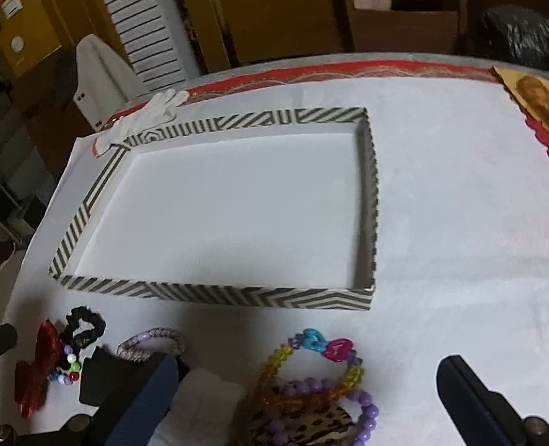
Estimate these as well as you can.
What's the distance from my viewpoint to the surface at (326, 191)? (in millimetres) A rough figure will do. 307 mm
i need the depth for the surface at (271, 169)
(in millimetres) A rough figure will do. 344 mm
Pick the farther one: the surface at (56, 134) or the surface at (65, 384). the surface at (56, 134)
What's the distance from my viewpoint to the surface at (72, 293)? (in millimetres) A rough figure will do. 302 mm
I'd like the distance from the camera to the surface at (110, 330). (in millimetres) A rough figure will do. 260 mm
